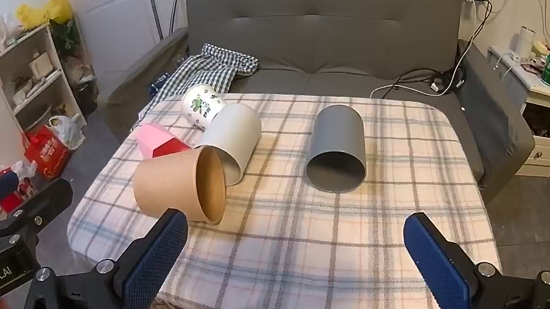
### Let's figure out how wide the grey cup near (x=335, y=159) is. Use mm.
Approximately 64 mm.

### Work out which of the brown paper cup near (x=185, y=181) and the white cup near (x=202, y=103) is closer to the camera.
The brown paper cup.

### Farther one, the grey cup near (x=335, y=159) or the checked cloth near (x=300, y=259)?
The grey cup.

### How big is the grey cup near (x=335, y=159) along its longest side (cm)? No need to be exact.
Approximately 11 cm.

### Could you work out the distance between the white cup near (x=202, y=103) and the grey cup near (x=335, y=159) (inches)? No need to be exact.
Approximately 9 in.

